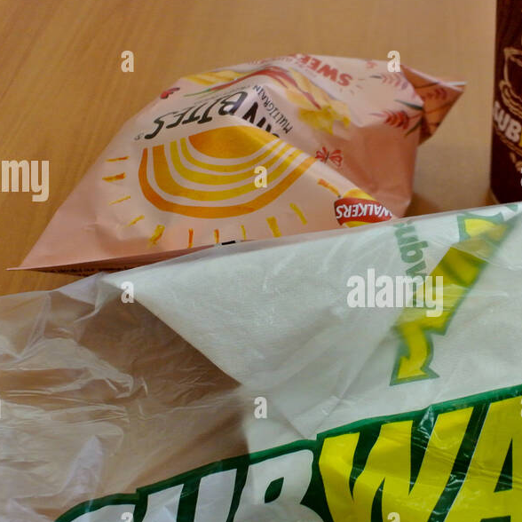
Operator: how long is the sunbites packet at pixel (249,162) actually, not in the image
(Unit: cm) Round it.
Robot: 16
